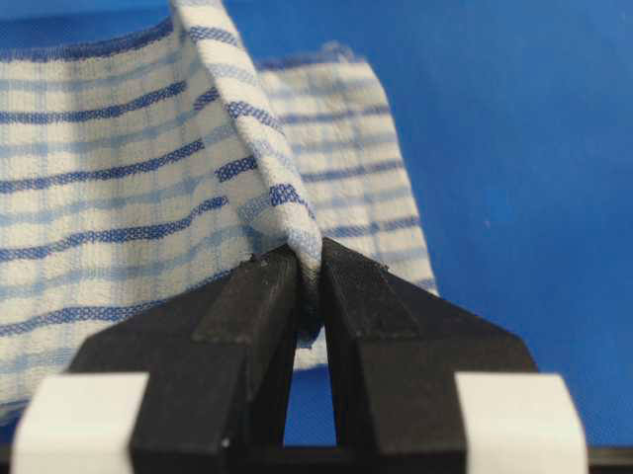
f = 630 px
**Question:** Camera-wise, point (594, 53) or the towel at (119, 197), which is closer? If something is missing from the image, reply "can't see it".
**Answer:** The towel at (119, 197).

